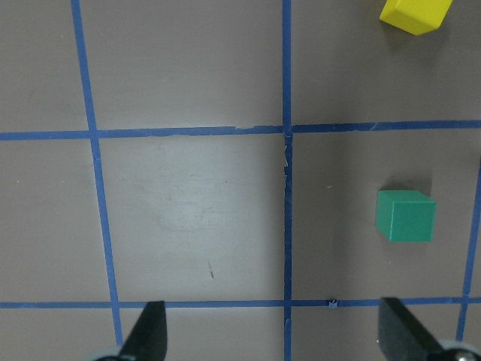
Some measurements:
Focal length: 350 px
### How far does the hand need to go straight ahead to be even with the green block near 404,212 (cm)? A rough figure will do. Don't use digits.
Twenty-three centimetres.

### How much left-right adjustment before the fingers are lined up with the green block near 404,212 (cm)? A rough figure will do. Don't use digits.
Seventeen centimetres right.

